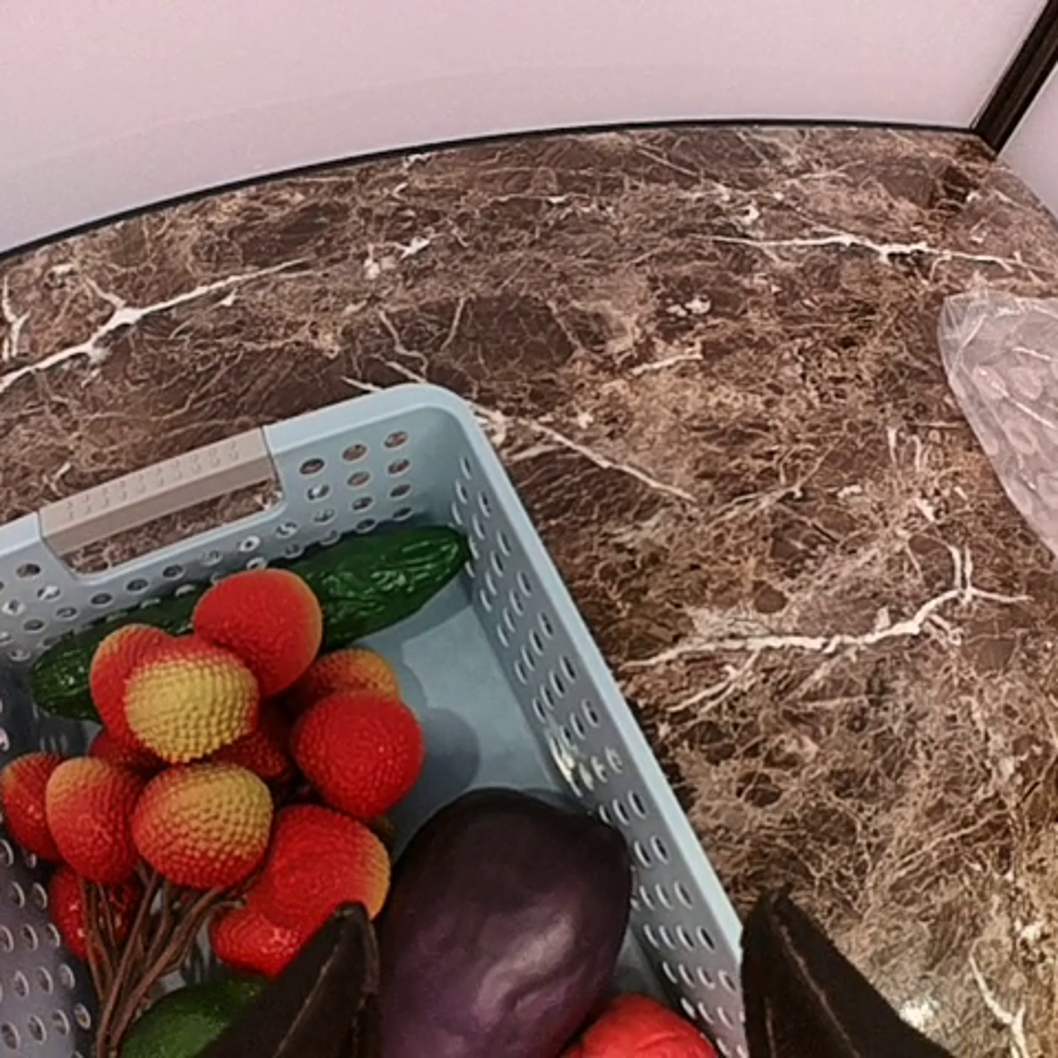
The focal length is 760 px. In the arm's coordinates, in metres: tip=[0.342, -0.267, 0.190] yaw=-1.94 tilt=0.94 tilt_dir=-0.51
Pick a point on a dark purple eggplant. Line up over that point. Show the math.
Dark purple eggplant: at (503, 924)
Where the gripper would land: (492, 925)
Gap right in the picture ≈ 0.003 m
Gap up in the picture ≈ 0.001 m
Picture right, in the arm's axes = (cos(yaw), sin(yaw)) = (cos(-1.94), sin(-1.94)) = (-0.361, -0.933)
Picture up, in the arm's axes = (-sin(yaw), cos(yaw)) = (0.933, -0.361)
Move = gap right · picture right + gap up · picture up = 0.003 · (-0.361, -0.933) + 0.001 · (0.933, -0.361) = (0.000, -0.003) m
Target = tip + move = (0.342, -0.267) + (0.000, -0.003) = (0.342, -0.270) m
Distance to move = √(0.000² + (-0.003)²) = 0.003 m
Lined up to begin with (within 0.02 m)? 0.003 < 0.02, so yes
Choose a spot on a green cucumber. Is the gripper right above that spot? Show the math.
Green cucumber: at (371, 583)
Where the gripper would land: (492, 925)
Gap right in the picture ≈ -0.041 m
Gap up in the picture ≈ 0.111 m
Picture right, in the arm's axes = (cos(yaw), sin(yaw)) = (cos(-1.94), sin(-1.94)) = (-0.361, -0.933)
Picture up, in the arm's axes = (-sin(yaw), cos(yaw)) = (0.933, -0.361)
Move = gap right · picture right + gap up · picture up = -0.041 · (-0.361, -0.933) + 0.111 · (0.933, -0.361) = (0.118, -0.002) m
Target = tip + move = (0.342, -0.267) + (0.118, -0.002) = (0.460, -0.269) m
Distance to move = √(0.118² + (-0.002)²) = 0.118 m
Lined up (within 0.02 m)? 0.118 ≥ 0.02, so no
